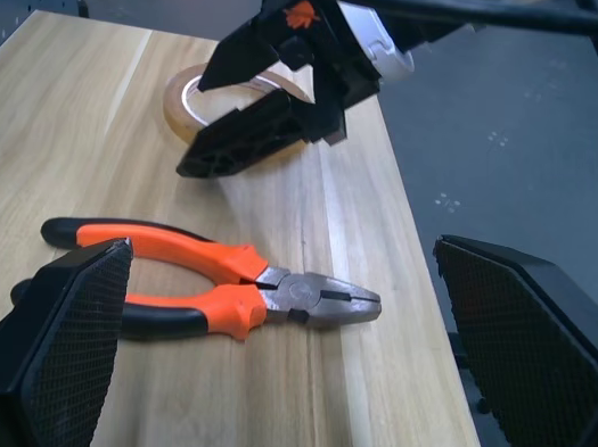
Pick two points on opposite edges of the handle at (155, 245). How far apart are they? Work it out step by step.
Physical size ≈ 10.7 cm
Edge pixels: (47, 221), (262, 270)
Size in pixels = √((262 − 47)² + (270 − 221)²) = 221 px
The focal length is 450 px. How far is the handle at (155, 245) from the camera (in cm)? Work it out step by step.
Depth = focal length × physical size ÷ size in pixels = 450 × 10.7 ÷ 221 = 21.8 cm
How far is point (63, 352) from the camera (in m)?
0.066
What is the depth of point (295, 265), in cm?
23.8
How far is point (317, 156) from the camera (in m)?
0.306
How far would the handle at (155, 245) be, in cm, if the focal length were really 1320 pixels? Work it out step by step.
Depth = focal length × physical size ÷ size in pixels = 1320 × 10.7 ÷ 221 = 63.9 cm
